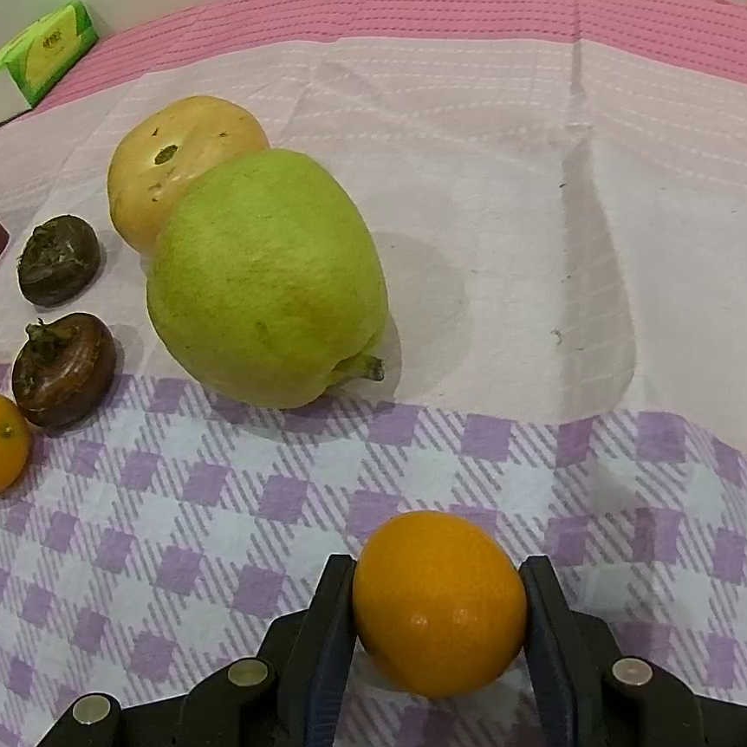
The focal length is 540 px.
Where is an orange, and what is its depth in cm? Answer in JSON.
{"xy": [438, 591], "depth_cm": 9.8}
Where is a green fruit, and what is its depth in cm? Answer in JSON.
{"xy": [264, 278], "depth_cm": 10.4}
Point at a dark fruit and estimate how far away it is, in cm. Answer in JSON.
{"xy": [61, 373], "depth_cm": 14.3}
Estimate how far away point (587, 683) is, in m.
0.076
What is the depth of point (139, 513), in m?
0.142
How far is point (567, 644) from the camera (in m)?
0.086
